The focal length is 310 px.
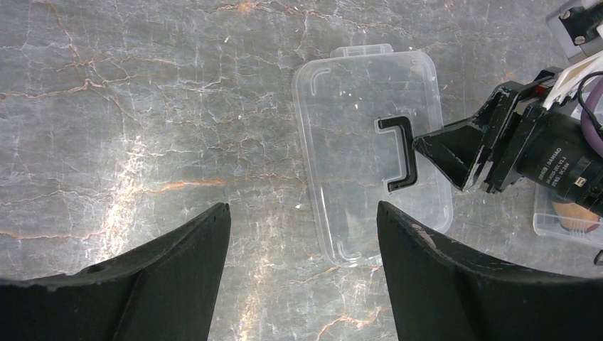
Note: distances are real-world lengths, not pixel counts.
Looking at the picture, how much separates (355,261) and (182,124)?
23.2cm

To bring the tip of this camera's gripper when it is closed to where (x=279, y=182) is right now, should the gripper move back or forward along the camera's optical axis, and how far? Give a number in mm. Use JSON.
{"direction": "forward", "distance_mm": 161}

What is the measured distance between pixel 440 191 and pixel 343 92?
0.178 m

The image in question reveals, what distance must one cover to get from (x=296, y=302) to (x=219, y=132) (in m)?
0.192

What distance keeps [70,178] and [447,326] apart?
285 millimetres

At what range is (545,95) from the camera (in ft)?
0.738

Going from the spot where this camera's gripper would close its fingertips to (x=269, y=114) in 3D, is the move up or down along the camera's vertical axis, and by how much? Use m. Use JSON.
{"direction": "up", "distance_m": 0.075}

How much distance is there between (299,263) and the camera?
0.323m

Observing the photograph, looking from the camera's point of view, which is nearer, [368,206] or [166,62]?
[166,62]

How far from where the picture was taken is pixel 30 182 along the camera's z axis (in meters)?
0.237

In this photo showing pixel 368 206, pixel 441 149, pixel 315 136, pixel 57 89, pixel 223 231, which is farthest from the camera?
pixel 368 206

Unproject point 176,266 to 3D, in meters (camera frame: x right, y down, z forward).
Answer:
(-0.037, 0.027, 0.086)

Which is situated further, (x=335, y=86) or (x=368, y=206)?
(x=368, y=206)

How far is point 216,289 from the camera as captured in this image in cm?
12.7

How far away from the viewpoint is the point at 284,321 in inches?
12.59

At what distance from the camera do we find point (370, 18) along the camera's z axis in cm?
33.7

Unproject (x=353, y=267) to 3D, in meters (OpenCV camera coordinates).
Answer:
(0.053, 0.108, 0.347)

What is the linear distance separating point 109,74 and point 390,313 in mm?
384

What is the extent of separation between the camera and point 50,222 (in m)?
0.243

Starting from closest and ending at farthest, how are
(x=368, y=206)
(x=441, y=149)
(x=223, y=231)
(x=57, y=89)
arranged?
(x=223, y=231) → (x=57, y=89) → (x=441, y=149) → (x=368, y=206)

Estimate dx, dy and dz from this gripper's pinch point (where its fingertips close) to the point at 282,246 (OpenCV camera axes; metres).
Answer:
(-0.022, 0.058, 0.166)

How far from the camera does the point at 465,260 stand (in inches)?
3.12

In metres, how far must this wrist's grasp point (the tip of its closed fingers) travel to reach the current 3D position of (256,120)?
0.170

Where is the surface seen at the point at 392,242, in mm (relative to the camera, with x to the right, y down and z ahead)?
(34, 28, 122)

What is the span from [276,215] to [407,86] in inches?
8.37

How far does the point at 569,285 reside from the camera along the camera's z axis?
0.139ft

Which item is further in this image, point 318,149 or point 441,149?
point 318,149
